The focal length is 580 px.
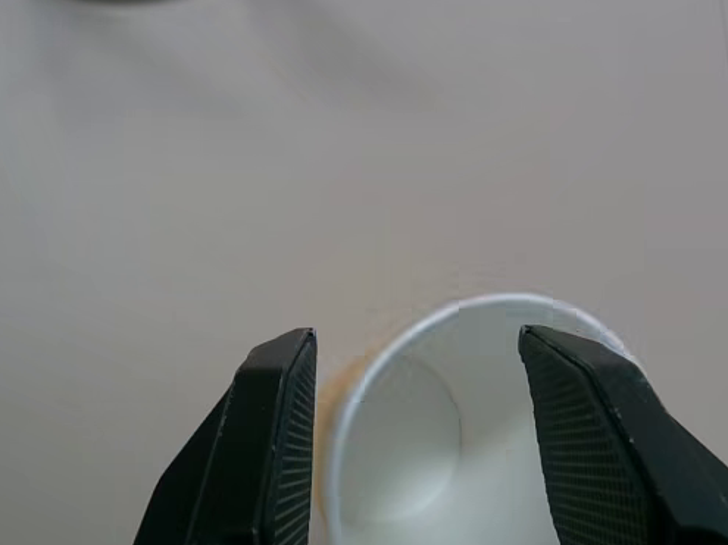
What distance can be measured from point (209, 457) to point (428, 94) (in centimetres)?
17.0

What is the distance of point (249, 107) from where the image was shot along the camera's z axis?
187 millimetres

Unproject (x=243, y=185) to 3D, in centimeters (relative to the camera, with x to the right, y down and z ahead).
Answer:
(-3.8, -2.7, 18.3)

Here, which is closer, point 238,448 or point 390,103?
point 238,448

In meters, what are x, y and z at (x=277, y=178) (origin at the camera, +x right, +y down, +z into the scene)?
(-0.028, -0.030, 0.186)

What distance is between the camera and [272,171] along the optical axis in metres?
0.19

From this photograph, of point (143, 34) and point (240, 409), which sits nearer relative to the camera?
point (240, 409)

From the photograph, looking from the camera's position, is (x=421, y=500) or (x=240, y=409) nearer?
(x=240, y=409)

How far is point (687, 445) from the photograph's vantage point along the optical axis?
0.213ft

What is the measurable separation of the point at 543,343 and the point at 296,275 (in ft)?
0.34

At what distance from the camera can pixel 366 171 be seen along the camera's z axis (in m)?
0.20

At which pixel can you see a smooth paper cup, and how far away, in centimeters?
(461, 475), 19.0 centimeters

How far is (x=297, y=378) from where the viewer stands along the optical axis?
0.262ft

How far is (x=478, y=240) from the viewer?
8.05 inches

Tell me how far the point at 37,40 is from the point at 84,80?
0.02 metres

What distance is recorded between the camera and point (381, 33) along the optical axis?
20.4 centimetres

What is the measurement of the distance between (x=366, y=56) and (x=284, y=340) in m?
0.14

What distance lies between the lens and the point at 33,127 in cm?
16.5
